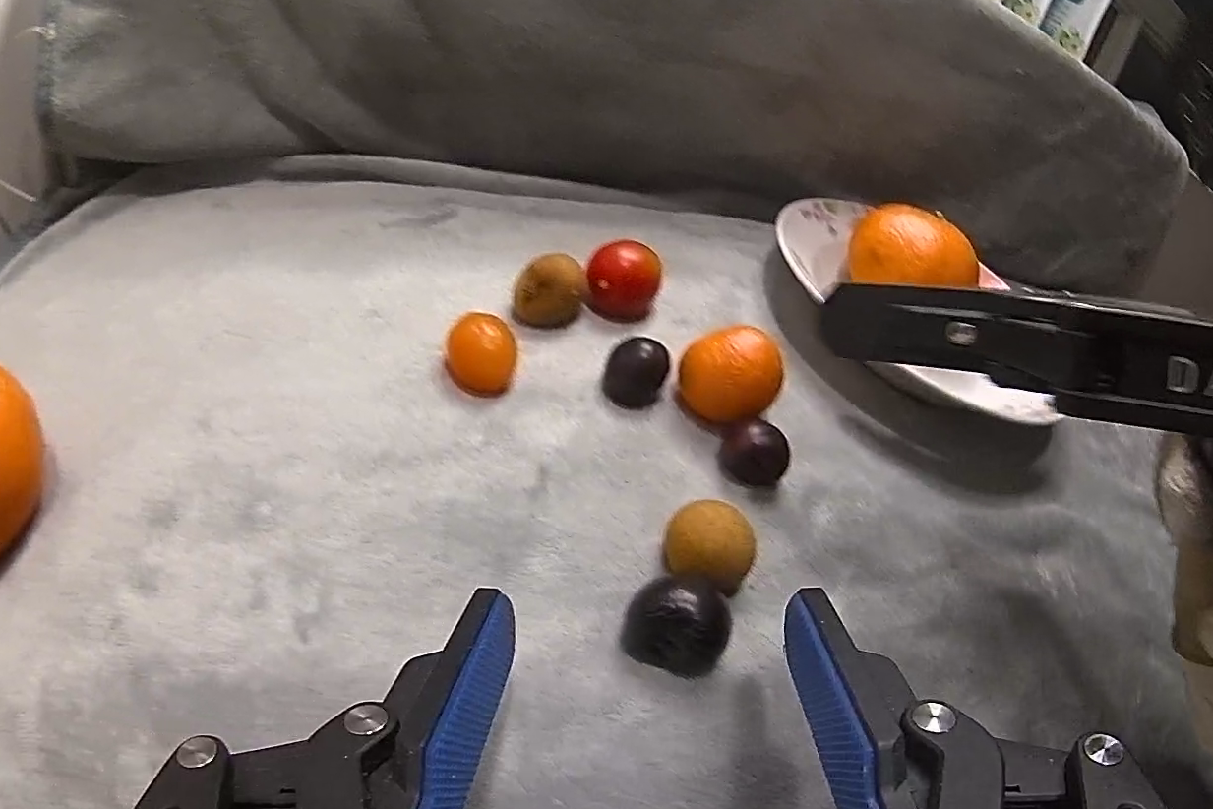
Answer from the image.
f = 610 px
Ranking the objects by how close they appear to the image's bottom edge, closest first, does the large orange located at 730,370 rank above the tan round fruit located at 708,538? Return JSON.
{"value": "no"}
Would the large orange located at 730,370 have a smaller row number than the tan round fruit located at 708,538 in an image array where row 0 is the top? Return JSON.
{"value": "yes"}
